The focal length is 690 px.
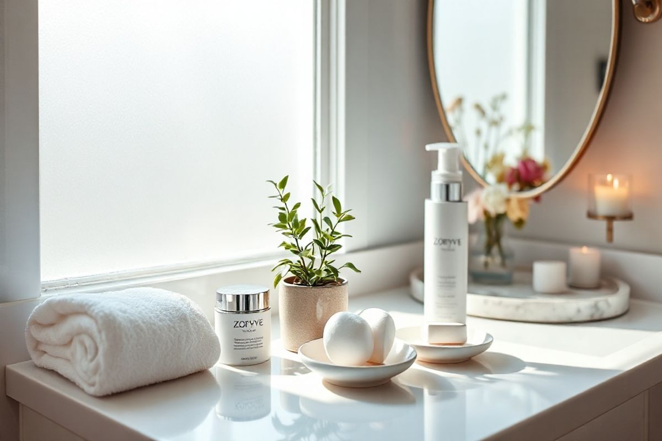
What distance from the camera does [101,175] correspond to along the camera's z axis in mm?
983

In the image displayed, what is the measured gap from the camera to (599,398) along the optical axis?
0.81 metres

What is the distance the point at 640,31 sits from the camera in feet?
3.99

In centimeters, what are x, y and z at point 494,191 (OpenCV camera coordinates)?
(31, -6, 132)

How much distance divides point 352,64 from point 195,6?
320mm

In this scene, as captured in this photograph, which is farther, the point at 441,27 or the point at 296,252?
the point at 441,27

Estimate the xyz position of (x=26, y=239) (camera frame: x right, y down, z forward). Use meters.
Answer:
(-0.39, 0.02, 0.87)

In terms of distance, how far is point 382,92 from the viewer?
4.39 ft

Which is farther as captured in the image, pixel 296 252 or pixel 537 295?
pixel 537 295

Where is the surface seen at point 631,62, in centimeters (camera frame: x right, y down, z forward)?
(54, -29, 124)

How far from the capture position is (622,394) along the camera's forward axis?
85 cm

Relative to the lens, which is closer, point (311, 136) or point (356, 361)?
point (356, 361)

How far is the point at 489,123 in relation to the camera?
1.37m

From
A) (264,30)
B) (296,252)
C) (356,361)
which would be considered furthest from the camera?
(264,30)

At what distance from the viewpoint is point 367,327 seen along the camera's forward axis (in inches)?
32.3

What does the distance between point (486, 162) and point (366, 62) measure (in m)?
0.32

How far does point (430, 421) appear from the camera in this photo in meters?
0.70

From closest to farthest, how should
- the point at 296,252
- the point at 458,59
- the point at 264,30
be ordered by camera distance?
the point at 296,252
the point at 264,30
the point at 458,59

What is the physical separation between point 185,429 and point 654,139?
971 millimetres

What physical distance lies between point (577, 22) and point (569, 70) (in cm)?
9

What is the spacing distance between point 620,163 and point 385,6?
54 centimetres

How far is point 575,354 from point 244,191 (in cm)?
58

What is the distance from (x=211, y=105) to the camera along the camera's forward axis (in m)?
1.11
